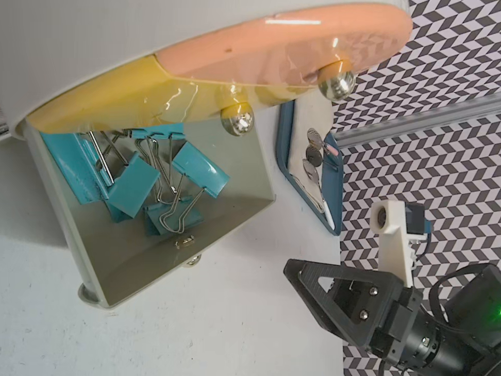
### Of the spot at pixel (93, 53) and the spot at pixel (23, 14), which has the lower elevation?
The spot at pixel (23, 14).

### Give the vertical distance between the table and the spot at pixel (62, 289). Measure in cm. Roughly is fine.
0 centimeters.

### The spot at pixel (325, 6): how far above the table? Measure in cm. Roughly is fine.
23 centimeters.

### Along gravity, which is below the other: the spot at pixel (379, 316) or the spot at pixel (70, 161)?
The spot at pixel (70, 161).

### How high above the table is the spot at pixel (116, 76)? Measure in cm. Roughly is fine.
16 centimeters.

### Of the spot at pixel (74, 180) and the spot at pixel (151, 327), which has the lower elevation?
The spot at pixel (151, 327).

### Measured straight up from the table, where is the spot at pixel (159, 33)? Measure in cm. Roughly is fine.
18 centimeters.

